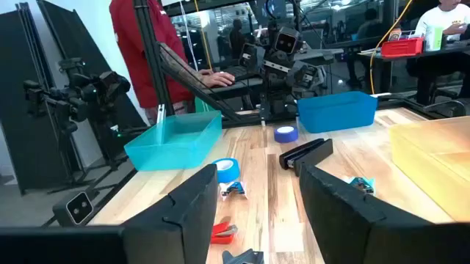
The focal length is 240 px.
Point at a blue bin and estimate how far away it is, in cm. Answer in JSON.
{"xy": [341, 111], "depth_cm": 59.7}
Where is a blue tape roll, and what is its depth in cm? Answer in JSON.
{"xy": [286, 133], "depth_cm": 59.9}
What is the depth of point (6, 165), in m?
2.680
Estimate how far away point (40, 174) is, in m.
2.480
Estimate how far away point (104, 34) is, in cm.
301.9
